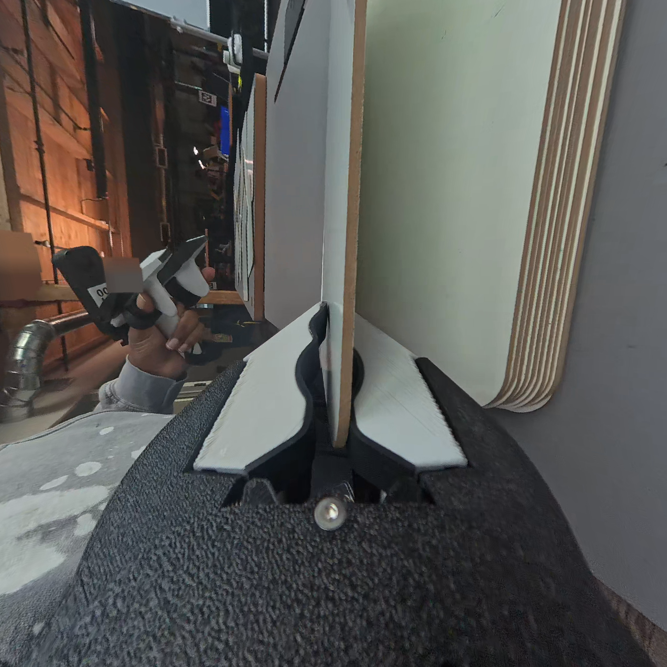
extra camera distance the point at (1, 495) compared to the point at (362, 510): 15.6 cm
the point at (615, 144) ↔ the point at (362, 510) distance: 15.6 cm
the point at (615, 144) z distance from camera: 10.7 cm
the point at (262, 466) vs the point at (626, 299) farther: the point at (626, 299)
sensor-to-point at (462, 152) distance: 12.6 cm
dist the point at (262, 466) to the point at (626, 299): 13.9 cm
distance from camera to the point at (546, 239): 10.8 cm
